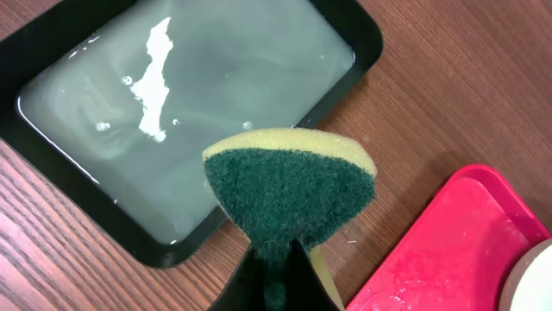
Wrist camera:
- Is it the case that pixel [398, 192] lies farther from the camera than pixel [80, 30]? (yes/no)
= yes
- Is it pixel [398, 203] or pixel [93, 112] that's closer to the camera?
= pixel [93, 112]
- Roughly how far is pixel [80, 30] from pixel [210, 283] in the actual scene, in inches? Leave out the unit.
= 9.0
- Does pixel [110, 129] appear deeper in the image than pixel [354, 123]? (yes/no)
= no
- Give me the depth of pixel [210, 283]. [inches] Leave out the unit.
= 9.4
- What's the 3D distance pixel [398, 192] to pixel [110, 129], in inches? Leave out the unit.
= 10.7
